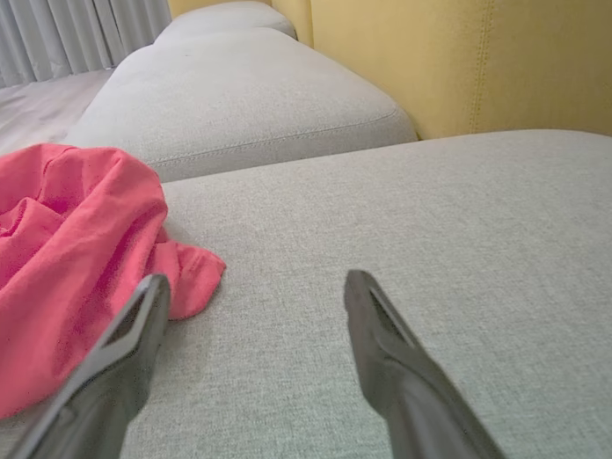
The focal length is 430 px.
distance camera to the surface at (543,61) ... 54.6 centimeters.
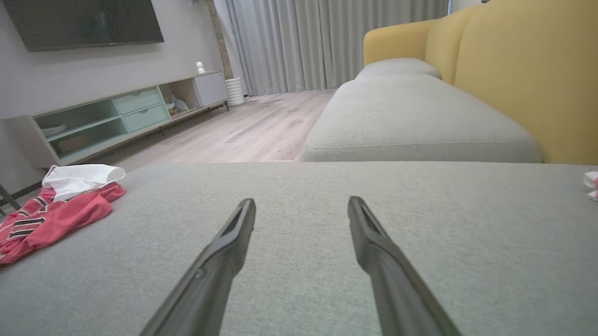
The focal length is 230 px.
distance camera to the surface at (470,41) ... 104.6 centimeters.
